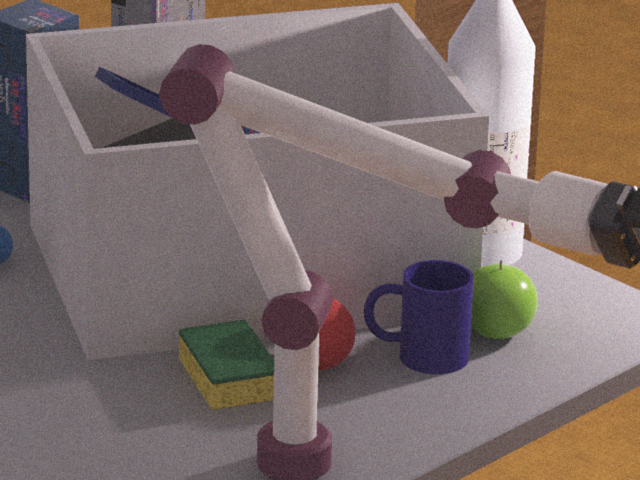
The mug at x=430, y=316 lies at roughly 2.8 m from the camera.
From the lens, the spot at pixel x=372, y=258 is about 2.8 m away.
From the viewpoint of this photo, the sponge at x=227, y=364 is 2.7 m away.
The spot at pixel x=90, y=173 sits 2.7 m from the camera.
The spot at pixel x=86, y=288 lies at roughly 2.8 m from the camera.
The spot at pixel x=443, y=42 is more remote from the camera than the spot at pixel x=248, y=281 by 1.5 m.
